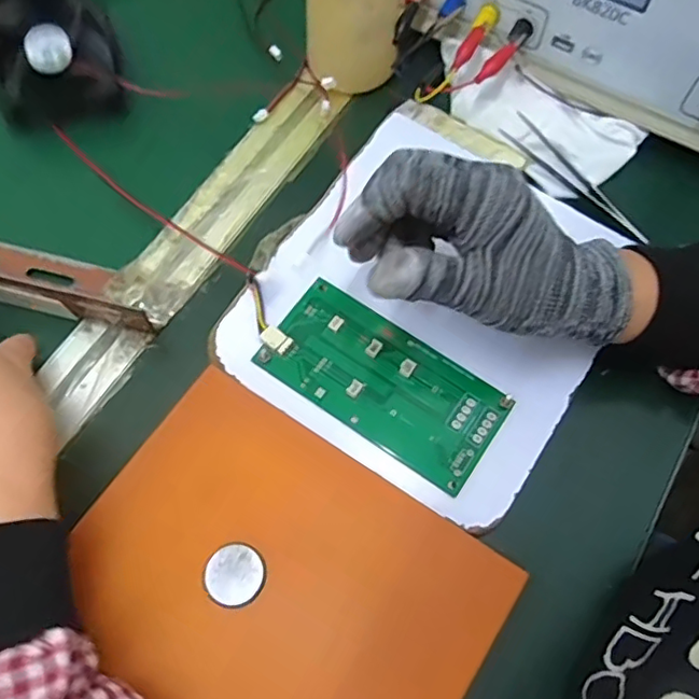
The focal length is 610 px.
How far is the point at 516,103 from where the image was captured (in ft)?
1.370

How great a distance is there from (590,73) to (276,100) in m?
0.213

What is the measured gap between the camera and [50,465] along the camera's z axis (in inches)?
11.03

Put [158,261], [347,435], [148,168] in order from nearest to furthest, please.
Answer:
[347,435] → [158,261] → [148,168]

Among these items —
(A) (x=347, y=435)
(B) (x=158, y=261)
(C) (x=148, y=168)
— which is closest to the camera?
(A) (x=347, y=435)

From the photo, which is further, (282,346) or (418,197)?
(282,346)

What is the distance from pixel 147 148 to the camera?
0.445 meters

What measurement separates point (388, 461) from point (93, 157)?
0.988 ft

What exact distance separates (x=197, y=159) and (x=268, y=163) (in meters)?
0.058

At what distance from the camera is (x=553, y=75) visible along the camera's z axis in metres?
0.424

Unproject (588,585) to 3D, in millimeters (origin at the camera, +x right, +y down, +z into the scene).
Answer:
(132, 130, 325)

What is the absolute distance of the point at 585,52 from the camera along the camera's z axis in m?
0.401

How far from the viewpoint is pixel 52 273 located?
0.389 m

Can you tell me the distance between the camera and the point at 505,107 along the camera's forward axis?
1.375 ft

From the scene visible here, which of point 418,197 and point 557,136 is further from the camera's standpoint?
point 557,136

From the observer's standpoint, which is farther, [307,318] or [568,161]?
[568,161]

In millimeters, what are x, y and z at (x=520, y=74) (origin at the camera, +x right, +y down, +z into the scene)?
(114, -182, 412)

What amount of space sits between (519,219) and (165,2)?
0.370m

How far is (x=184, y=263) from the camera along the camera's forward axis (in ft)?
1.290

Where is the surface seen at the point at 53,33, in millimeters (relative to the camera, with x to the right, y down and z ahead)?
(-198, -211, 433)

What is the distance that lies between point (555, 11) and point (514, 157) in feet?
0.293

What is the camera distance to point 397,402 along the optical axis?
0.336m

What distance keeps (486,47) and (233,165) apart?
0.191 metres
